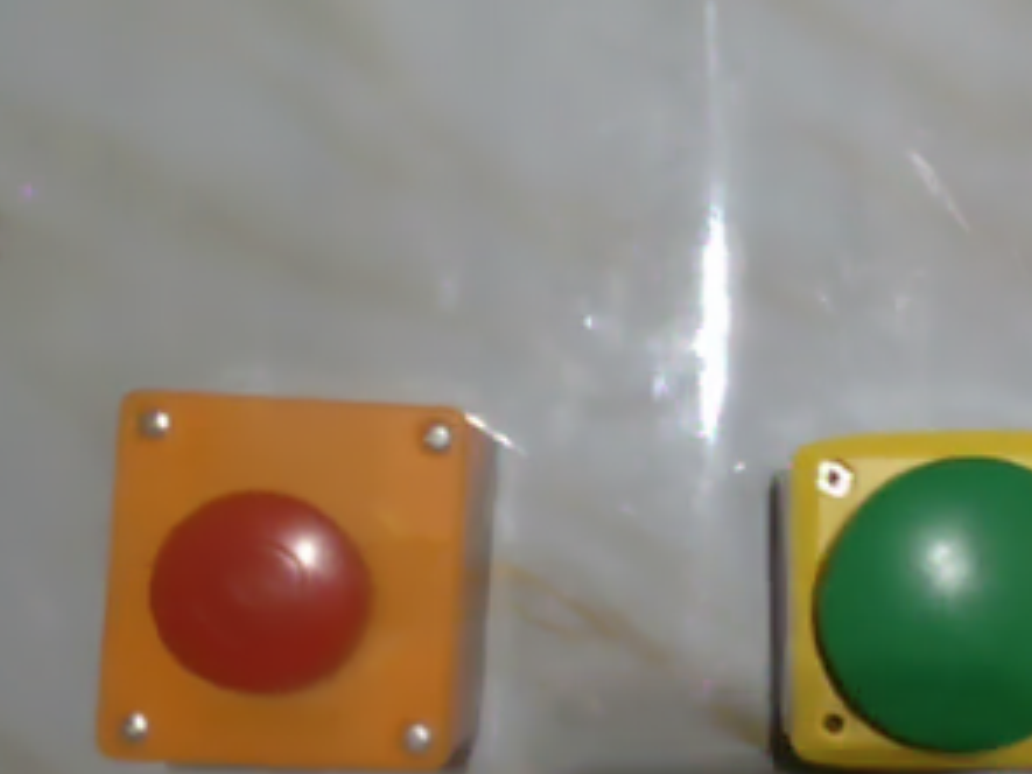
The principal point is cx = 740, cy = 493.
Please provide the camera-relative position of the red button as an (x, y, z) triple in metres, using the convention x right, y up, z backward.
[-0.093, -0.019, -0.311]

